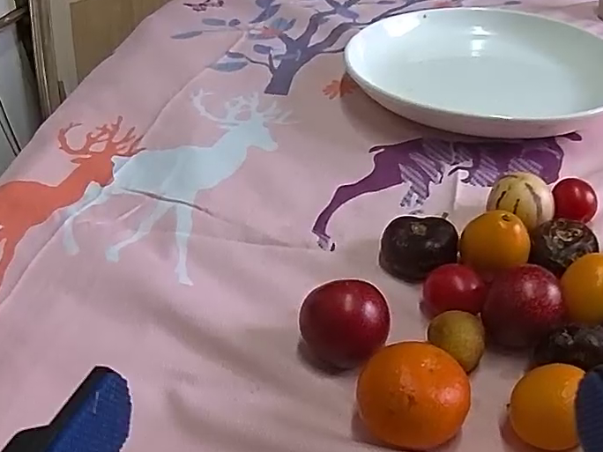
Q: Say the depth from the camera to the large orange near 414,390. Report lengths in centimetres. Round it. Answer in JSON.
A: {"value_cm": 20}
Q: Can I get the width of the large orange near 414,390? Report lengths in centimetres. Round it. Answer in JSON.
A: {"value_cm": 4}
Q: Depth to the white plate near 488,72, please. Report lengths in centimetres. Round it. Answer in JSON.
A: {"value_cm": 48}
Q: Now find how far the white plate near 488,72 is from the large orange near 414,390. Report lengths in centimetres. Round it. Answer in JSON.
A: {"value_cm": 36}
